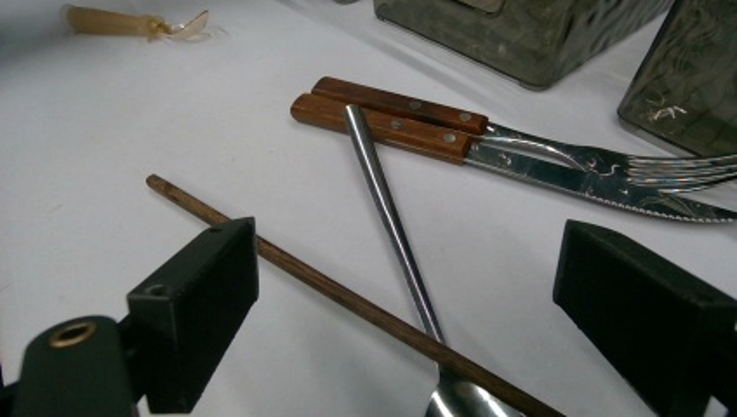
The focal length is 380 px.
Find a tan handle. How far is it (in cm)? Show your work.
Position in the image: (374, 99)
Edge pixels: (315, 85), (485, 126)
Size in the image = √((485 − 315)² + (126 − 85)²) = 175 px
True size ≈ 9.6 cm
Distance = focal length × true size / size in the image = 380 × 9.6 / 175 = 20.8 cm
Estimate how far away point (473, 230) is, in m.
0.155
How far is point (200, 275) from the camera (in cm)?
6.7
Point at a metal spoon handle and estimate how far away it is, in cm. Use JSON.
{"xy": [362, 139], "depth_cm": 18.6}
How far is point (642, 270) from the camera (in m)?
0.069
